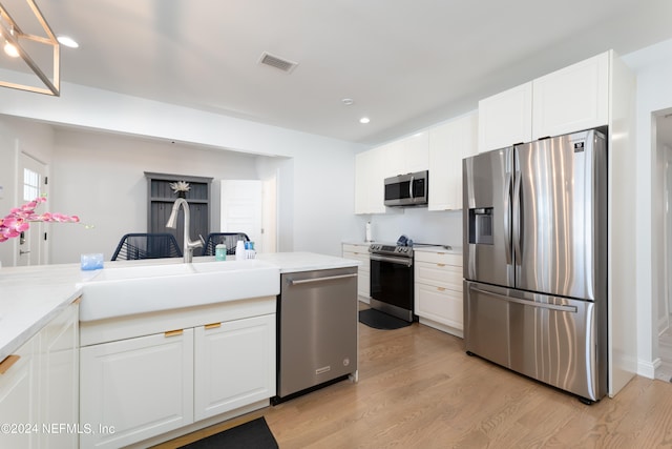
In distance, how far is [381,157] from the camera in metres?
4.36

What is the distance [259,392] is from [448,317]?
216 cm

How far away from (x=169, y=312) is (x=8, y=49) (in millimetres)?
1352

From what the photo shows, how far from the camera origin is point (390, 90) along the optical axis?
302 cm

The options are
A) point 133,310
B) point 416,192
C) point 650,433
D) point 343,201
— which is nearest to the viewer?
point 133,310

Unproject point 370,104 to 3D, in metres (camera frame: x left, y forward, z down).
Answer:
(-0.40, 3.36, -1.42)

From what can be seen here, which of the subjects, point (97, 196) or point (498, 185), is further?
point (97, 196)

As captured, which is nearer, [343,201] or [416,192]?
[416,192]

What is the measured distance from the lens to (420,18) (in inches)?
76.9

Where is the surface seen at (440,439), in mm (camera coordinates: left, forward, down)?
(-598, 1628, 1227)

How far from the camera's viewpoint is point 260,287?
5.76 ft

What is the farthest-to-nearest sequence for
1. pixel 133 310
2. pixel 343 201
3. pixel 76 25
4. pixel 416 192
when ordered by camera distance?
1. pixel 343 201
2. pixel 416 192
3. pixel 76 25
4. pixel 133 310

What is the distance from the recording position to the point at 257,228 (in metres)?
5.12

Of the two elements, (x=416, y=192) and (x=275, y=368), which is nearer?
(x=275, y=368)

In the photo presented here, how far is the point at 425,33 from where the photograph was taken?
2098mm

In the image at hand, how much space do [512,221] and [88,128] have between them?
4171 mm

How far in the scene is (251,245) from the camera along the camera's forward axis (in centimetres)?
231

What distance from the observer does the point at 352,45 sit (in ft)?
7.41

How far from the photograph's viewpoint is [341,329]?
212 centimetres

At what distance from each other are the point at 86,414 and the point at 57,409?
37 centimetres

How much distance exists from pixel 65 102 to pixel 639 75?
5153 mm

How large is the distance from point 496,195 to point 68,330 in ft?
9.32

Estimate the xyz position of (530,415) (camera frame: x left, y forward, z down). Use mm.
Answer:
(-1249, 1822, 1225)
